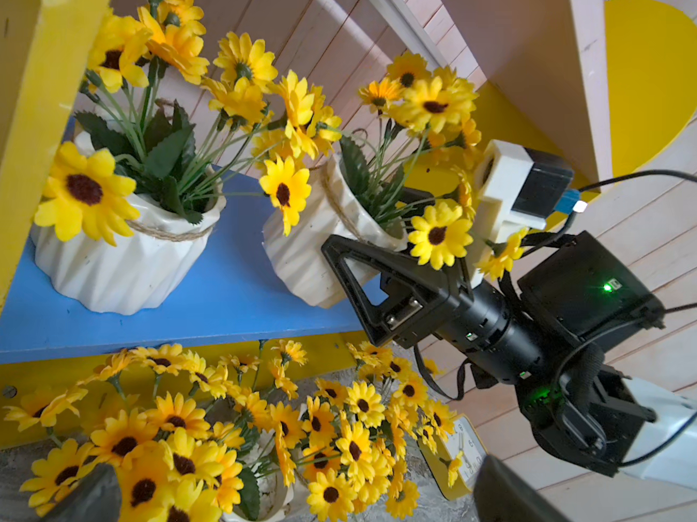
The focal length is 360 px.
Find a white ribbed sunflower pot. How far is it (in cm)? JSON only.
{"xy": [332, 213], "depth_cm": 25.7}
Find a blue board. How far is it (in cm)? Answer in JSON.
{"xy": [233, 302], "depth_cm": 29.0}
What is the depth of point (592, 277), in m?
0.245
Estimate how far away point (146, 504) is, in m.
0.168
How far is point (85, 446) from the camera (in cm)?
19.7
